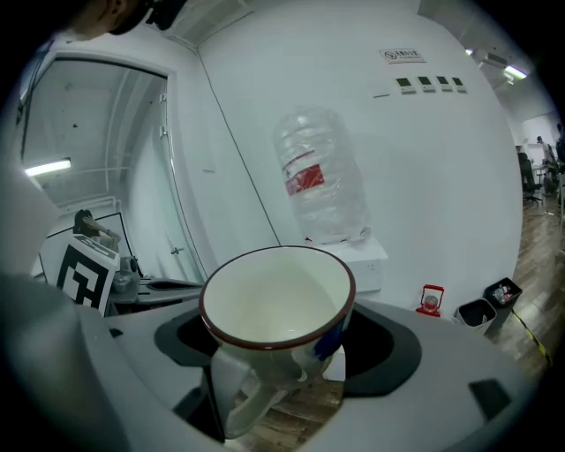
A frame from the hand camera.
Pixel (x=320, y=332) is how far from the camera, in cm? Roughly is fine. 5 cm
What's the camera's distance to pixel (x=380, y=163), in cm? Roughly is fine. 46 cm
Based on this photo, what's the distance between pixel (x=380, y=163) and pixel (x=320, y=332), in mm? 656 mm
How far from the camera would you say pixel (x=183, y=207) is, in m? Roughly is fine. 0.58 m
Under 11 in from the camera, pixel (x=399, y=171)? no
